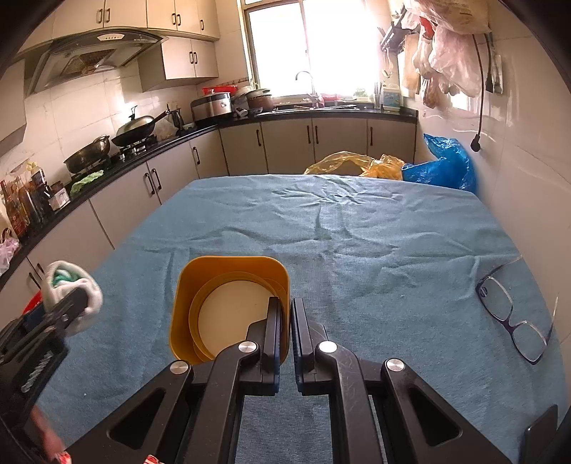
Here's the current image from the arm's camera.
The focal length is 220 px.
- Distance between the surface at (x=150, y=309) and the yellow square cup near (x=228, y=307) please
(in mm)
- around 156mm
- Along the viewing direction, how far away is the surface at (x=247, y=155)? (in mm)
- around 1580mm
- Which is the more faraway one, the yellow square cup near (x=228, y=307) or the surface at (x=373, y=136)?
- the surface at (x=373, y=136)
